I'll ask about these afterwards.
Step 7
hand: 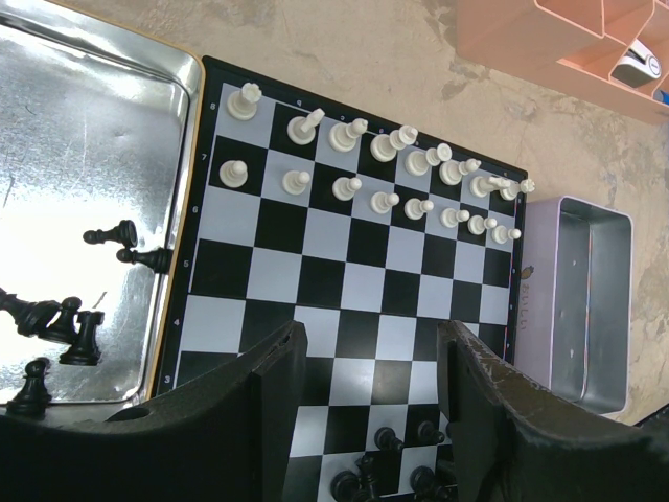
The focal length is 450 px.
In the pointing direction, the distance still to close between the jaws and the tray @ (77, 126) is 0.132m.
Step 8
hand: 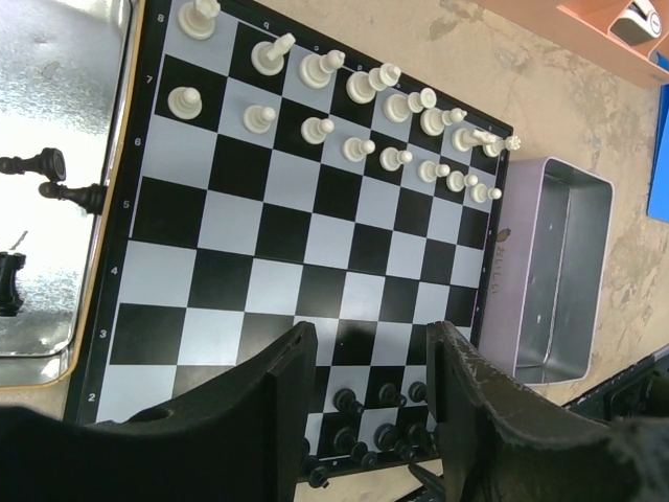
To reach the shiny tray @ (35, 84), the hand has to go left.
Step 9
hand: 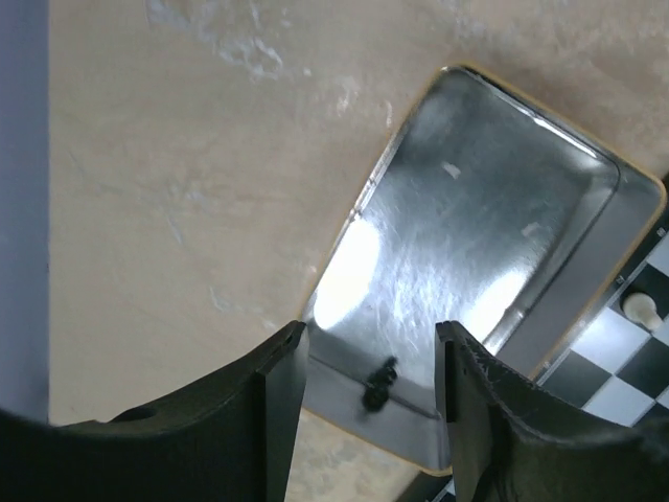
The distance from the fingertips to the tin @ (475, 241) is 0.119m.
